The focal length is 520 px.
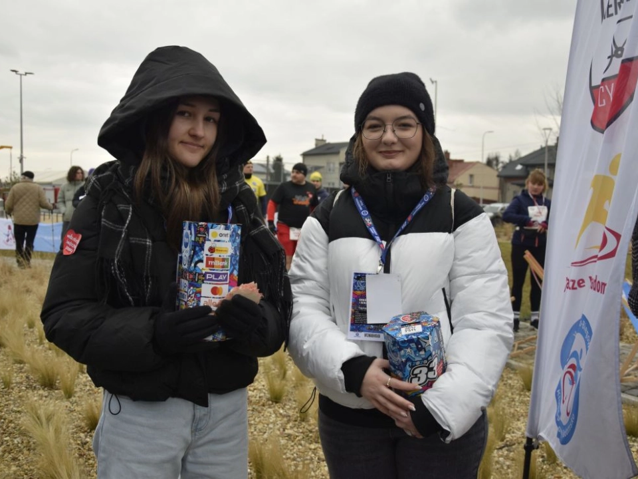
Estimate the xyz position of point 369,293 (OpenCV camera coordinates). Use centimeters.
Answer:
(18, 19, 187)

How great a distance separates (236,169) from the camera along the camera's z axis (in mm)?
2076

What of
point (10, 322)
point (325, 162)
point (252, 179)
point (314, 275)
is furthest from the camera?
point (325, 162)

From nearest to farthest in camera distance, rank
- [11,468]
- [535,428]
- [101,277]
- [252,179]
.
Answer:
[101,277], [535,428], [11,468], [252,179]

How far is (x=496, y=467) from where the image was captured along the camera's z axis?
3.26 meters

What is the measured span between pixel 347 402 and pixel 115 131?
1246 mm

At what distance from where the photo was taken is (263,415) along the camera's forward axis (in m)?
3.94

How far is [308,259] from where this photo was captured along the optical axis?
80.9 inches

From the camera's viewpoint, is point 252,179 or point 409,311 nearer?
point 409,311

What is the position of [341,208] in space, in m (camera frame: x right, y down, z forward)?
(0.09, -0.12, 2.04)

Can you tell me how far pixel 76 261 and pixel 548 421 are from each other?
2112 mm

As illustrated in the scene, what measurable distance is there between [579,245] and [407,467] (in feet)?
3.79

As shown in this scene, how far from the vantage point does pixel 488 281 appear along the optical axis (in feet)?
6.14

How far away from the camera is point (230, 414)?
6.13ft

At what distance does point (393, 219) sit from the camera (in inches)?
78.7

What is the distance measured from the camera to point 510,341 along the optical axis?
6.06 feet

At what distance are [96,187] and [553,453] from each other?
3.15 m

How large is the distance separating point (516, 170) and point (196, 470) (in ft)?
201

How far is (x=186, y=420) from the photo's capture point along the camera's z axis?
1756mm

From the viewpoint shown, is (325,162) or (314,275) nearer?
(314,275)

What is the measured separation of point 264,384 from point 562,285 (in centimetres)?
289

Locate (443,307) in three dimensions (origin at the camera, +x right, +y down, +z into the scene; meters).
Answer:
(0.46, 0.25, 1.90)

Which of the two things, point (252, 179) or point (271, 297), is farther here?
point (252, 179)
